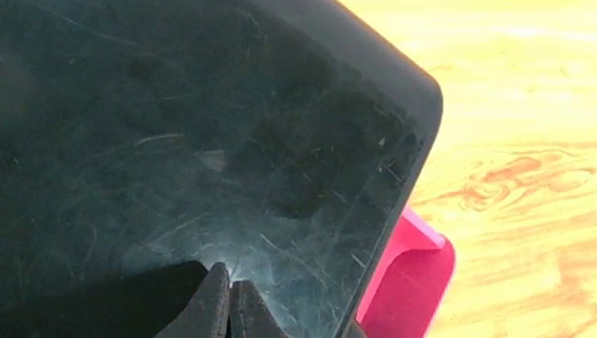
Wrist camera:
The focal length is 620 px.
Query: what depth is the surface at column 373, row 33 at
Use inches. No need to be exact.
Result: About 7 in from the camera.
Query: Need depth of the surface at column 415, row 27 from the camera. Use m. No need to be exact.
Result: I'd say 0.43 m.
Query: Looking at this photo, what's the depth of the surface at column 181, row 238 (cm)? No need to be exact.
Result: Around 15 cm.
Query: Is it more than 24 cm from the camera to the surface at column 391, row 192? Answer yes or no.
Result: no
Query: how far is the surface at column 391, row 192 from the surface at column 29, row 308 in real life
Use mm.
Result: My estimate is 99 mm.
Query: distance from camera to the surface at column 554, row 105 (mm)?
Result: Estimated at 483 mm.
